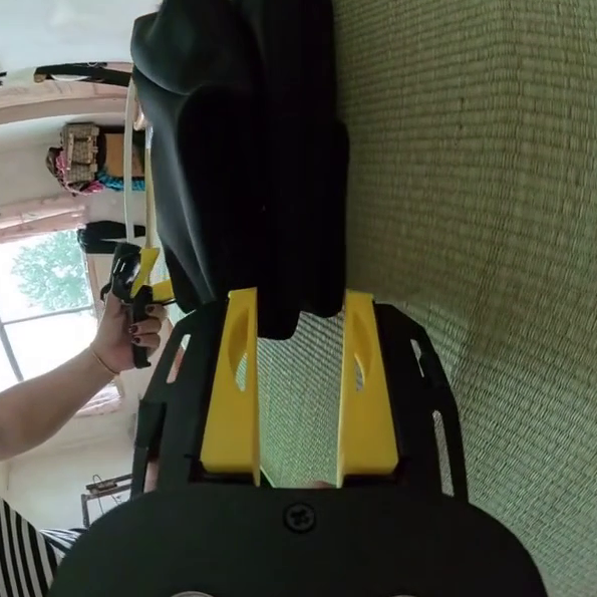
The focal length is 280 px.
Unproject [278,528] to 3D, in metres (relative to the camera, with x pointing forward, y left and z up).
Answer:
(0.043, 0.004, -0.043)

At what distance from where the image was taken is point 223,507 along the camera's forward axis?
46 millimetres

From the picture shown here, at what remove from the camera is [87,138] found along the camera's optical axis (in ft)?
6.417

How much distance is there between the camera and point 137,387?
405.4 centimetres

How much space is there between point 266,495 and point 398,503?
0.088 feet

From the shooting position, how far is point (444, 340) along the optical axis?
0.497ft

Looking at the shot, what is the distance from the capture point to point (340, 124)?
0.176 meters

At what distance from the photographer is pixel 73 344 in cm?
361.7

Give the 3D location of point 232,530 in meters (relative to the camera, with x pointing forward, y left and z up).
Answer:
(0.042, 0.013, -0.044)

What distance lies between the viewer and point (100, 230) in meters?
2.990

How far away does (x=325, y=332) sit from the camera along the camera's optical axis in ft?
0.778

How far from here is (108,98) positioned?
1.735 m

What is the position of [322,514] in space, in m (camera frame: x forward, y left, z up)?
(0.045, -0.004, -0.041)
